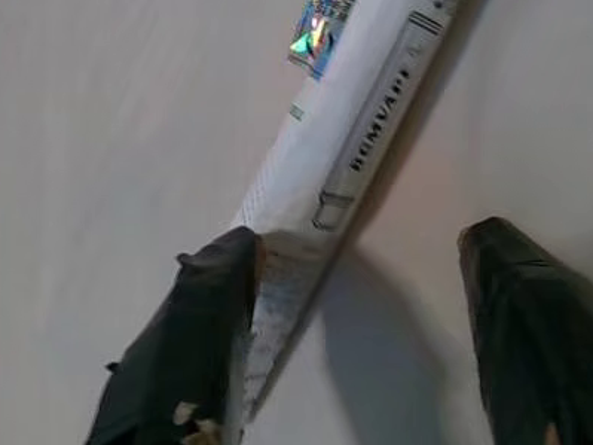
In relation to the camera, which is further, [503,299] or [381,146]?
[381,146]

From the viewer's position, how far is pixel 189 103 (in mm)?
190

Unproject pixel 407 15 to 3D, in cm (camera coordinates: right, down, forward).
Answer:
(1.9, -3.6, 10.2)

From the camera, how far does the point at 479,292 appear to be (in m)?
0.085

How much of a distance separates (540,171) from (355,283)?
0.140 ft

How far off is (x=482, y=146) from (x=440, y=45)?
0.076 feet

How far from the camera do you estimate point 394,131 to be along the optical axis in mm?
113

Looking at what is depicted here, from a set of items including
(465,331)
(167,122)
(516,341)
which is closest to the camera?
(516,341)

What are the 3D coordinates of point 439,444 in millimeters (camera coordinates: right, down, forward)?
(23, 35, 99)

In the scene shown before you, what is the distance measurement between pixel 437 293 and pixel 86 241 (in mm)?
174

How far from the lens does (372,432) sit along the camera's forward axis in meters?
0.110

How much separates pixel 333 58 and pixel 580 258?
0.054m

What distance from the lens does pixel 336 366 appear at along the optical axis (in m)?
0.121

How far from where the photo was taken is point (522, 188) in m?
0.096

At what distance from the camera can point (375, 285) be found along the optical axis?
0.117 m

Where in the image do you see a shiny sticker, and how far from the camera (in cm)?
[327, 21], 11.2 cm

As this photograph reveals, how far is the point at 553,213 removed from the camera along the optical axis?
92 mm

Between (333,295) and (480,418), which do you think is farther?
(333,295)
